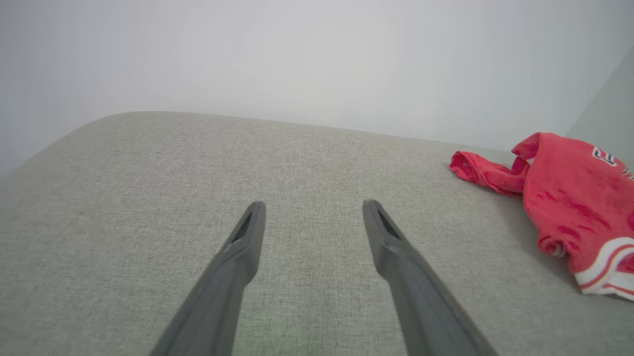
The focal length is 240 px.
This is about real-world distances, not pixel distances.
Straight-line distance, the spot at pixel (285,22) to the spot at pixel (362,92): 0.20m.
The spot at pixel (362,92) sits 0.53m from the camera.
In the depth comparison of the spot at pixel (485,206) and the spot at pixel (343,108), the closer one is the spot at pixel (485,206).
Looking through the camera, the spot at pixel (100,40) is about 0.46m away.
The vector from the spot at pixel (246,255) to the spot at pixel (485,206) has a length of 0.28m.
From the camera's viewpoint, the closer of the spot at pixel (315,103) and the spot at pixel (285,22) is the spot at pixel (285,22).
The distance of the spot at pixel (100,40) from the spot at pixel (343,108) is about 0.50m.
